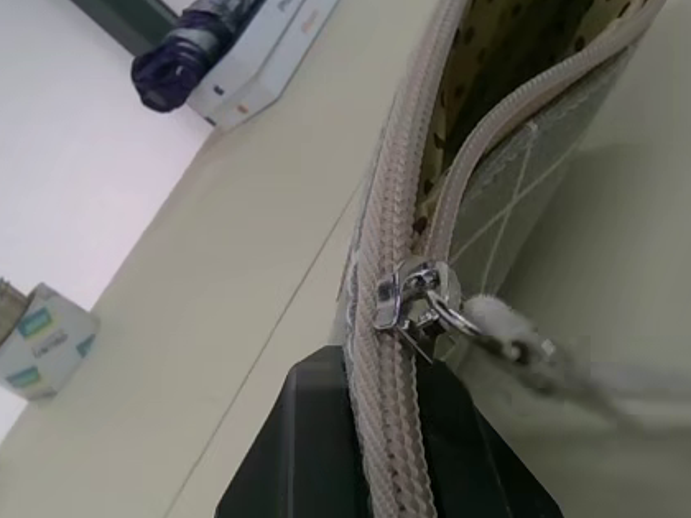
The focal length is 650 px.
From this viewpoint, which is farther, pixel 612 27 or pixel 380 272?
pixel 612 27

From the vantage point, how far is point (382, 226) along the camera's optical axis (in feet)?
0.270

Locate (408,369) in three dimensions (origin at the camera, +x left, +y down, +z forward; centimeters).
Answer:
(-0.7, 1.2, 7.1)

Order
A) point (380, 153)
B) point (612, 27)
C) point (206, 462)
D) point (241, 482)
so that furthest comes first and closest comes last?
point (206, 462) > point (612, 27) > point (380, 153) > point (241, 482)

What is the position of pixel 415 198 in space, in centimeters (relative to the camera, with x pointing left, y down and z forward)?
(-0.9, -0.8, 8.7)

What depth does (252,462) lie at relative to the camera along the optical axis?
2.64 inches

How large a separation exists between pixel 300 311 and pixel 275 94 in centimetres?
32.2

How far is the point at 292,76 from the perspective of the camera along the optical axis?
0.569 metres

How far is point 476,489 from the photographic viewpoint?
6.3 centimetres

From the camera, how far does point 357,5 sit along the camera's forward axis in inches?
21.44

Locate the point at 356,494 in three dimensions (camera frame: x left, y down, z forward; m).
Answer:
(-0.001, 0.023, 0.062)

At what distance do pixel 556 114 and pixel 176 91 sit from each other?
1.596 ft

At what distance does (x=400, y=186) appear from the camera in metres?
0.085

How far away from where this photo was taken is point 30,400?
52.7 centimetres

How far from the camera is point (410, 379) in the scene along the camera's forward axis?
0.070m

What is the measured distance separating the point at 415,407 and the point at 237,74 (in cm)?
52.2

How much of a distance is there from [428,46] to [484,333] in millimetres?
51

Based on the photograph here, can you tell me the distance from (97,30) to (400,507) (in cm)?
102.8

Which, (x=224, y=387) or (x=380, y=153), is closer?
(x=380, y=153)

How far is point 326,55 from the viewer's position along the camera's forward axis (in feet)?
1.732

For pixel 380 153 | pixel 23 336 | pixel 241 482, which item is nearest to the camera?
pixel 241 482

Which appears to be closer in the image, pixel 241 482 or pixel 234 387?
pixel 241 482

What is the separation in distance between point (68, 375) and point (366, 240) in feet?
1.627
